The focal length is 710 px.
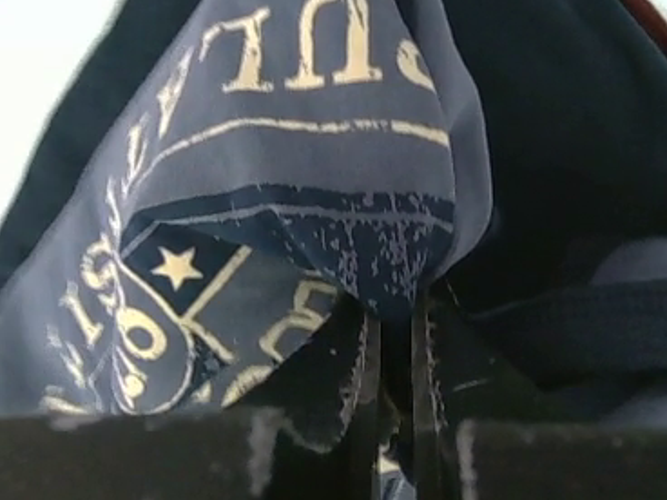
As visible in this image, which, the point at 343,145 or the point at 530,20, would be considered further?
the point at 530,20

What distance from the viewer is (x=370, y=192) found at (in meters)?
0.13

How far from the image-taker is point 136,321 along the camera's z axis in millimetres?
158

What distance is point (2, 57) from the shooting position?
32.7 centimetres

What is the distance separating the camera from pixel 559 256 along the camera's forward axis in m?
0.22

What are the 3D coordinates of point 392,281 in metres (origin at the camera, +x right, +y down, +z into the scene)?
(0.011, 0.006, 0.129)

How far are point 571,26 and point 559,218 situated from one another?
6.0cm

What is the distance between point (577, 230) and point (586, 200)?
10 millimetres

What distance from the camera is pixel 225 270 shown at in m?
0.15

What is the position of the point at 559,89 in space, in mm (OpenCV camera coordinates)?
(69, -50, 211)

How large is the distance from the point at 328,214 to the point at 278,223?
1.1 cm

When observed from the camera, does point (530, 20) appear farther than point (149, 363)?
Yes

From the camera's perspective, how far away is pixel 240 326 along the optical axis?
0.491 feet

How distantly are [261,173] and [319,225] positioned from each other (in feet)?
0.05

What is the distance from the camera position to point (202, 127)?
0.480 feet

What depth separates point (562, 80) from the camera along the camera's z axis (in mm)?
211

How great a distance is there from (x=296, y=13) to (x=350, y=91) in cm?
2.2

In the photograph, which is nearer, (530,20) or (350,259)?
(350,259)

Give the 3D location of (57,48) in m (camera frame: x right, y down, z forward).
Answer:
(-0.122, -0.089, 0.314)

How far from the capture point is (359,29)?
0.14 metres

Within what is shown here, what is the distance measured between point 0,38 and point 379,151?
26.1 cm
